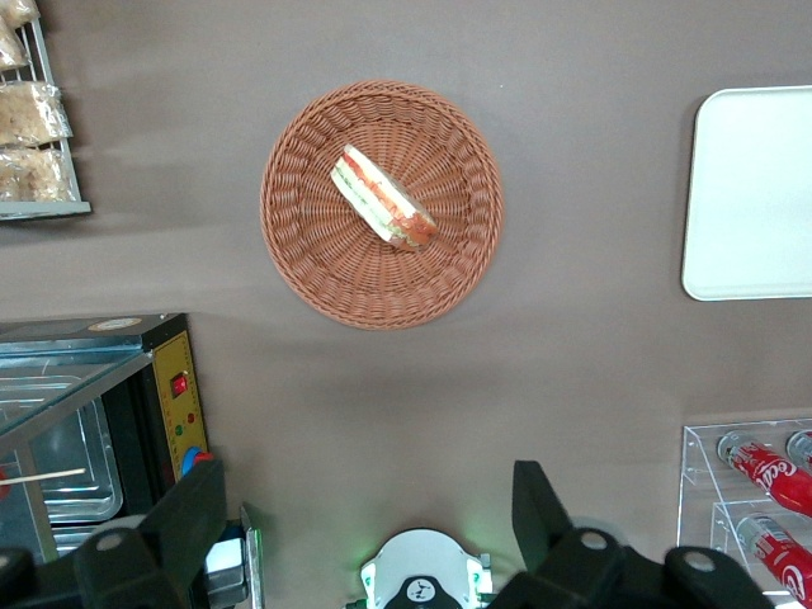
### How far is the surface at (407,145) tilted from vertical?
90°

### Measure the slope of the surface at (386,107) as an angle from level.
59°

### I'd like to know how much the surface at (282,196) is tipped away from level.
55°

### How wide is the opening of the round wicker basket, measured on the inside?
11 in

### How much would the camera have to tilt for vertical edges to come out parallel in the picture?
77°

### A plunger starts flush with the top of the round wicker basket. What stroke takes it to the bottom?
2 in

